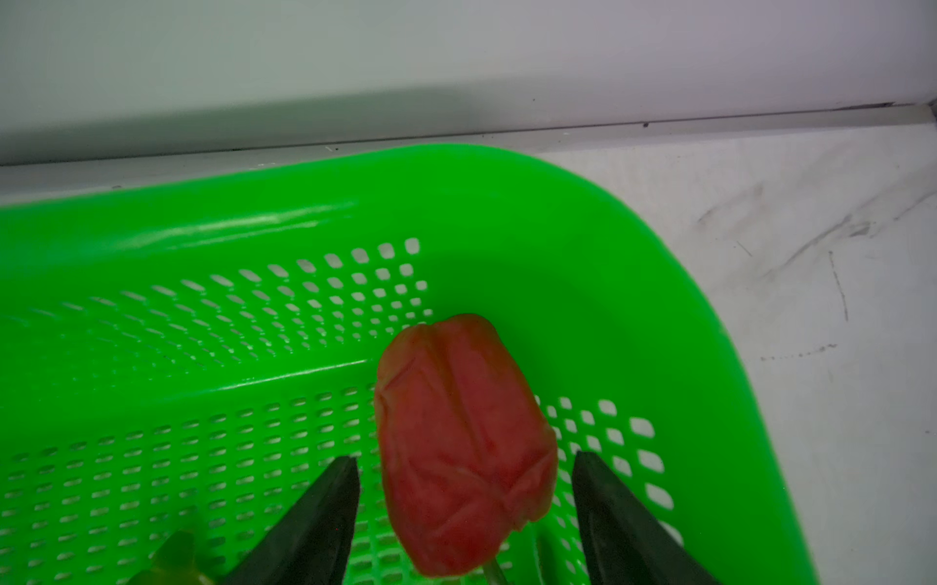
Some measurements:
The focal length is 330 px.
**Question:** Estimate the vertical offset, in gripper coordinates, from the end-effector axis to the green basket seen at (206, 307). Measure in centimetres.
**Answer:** Shift 3.7 cm up.

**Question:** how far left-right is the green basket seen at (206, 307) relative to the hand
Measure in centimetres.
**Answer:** That's 7.6 cm left.

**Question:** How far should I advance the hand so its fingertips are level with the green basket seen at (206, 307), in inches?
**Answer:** 1.0 in more.

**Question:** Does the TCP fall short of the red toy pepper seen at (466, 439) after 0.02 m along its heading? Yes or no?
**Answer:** no

